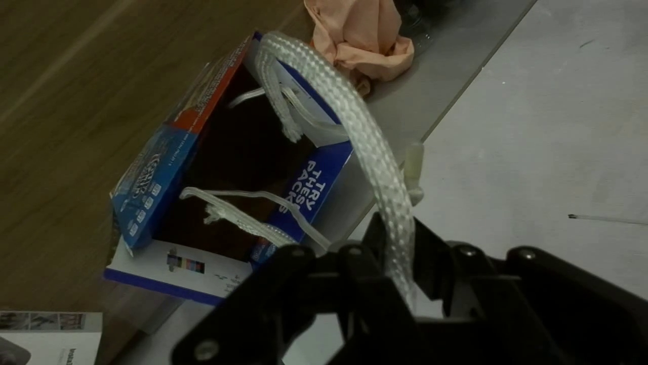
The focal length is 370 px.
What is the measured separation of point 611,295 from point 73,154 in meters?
0.578

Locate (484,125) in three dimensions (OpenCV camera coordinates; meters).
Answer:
(0.185, -0.068, 0.433)

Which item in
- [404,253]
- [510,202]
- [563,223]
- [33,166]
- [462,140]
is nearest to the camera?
[404,253]

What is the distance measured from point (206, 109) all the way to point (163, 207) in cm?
10.2

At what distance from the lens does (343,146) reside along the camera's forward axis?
1.470 ft

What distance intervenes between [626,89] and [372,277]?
37.0cm

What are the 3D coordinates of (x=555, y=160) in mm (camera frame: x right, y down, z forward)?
(210, -21, 339)

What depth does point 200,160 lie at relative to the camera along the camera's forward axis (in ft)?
1.788

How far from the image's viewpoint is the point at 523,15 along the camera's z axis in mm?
531

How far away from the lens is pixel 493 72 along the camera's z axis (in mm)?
490

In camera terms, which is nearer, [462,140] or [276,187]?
[462,140]

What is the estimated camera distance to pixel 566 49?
1.408 ft

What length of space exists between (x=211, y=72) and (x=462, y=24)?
44.7 centimetres

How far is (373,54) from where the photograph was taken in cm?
60.5

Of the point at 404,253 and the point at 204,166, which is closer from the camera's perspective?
the point at 404,253

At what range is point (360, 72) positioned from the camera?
64.7cm

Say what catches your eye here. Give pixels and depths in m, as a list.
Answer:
- white box (50, 339): 0.474 m

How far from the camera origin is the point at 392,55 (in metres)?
0.616
